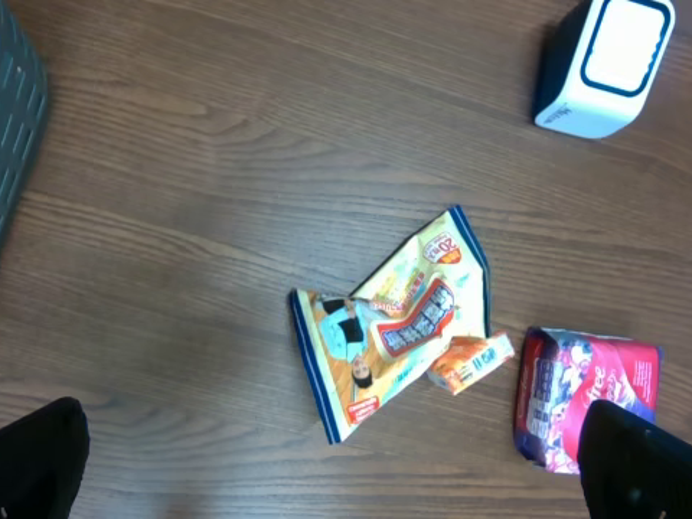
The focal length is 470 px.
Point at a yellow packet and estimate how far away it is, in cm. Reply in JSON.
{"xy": [374, 333], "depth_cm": 42.0}
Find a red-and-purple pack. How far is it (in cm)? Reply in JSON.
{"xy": [581, 368], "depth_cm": 44.1}
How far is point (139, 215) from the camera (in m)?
0.434
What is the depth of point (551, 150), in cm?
50.9
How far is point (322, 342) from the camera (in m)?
0.410
